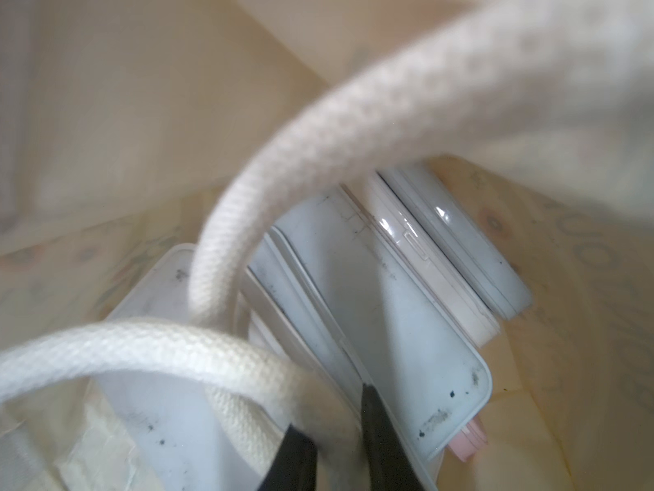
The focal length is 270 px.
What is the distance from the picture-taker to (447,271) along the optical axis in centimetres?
20.4

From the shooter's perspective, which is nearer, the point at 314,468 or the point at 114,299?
the point at 314,468

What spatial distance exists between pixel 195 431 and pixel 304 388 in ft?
0.321

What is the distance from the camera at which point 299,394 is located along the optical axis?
68 millimetres

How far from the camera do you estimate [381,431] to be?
0.072 m

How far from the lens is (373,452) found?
6.8cm

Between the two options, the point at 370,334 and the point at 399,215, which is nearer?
the point at 370,334

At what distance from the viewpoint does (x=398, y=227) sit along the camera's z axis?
0.680ft

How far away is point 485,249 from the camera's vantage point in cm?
19.8

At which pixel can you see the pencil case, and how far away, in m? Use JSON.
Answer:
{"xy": [396, 339], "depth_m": 0.179}

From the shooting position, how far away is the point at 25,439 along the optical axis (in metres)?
0.129

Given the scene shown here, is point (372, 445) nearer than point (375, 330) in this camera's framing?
Yes

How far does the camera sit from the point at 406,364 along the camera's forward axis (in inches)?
6.97

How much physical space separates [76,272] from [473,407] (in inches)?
8.96

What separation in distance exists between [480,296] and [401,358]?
83mm

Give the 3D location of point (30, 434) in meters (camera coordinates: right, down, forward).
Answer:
(-0.133, 0.080, 0.131)

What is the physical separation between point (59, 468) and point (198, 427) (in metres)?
0.089

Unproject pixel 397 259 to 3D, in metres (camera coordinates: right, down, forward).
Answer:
(0.050, 0.009, 0.189)
